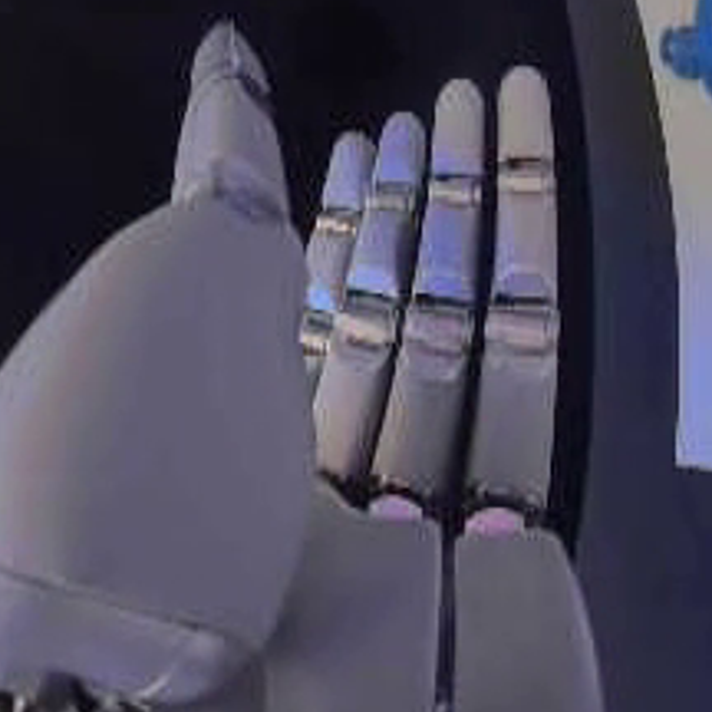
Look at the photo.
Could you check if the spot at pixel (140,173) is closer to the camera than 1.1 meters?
yep

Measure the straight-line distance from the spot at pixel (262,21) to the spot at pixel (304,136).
0.174 meters

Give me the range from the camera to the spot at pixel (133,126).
0.575 meters

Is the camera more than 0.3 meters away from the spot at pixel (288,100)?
yep

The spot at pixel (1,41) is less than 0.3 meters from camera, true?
nope

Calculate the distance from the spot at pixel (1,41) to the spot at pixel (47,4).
0.117 meters

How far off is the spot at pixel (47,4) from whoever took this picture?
0.568 meters

